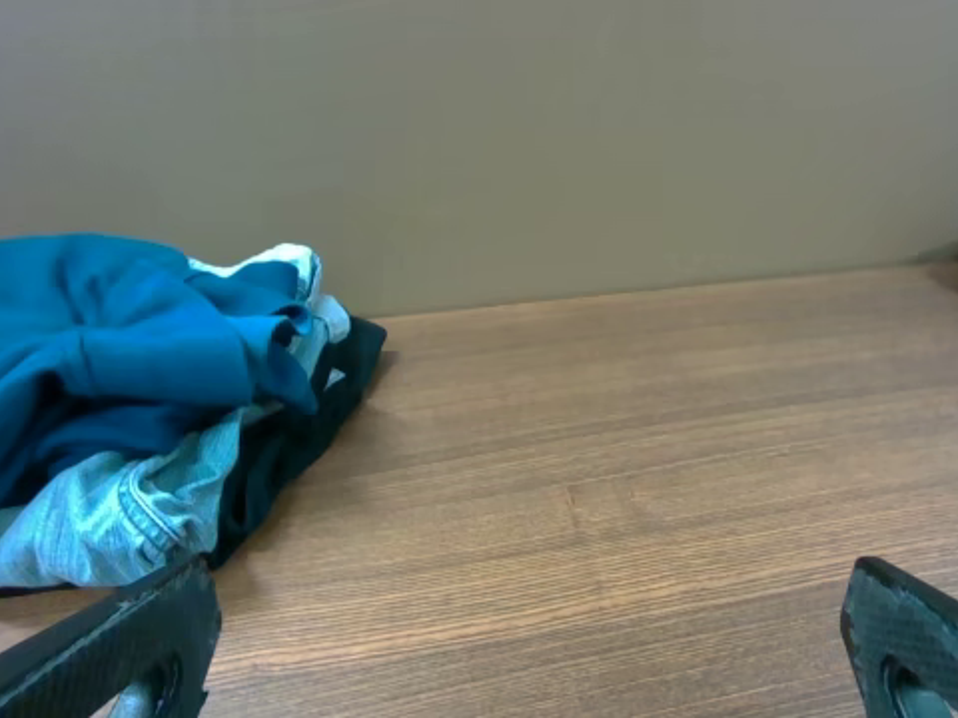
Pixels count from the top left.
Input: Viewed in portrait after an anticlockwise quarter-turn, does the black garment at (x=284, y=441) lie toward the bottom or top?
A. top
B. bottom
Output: B
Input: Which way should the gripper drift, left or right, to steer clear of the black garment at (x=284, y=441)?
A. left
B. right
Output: B
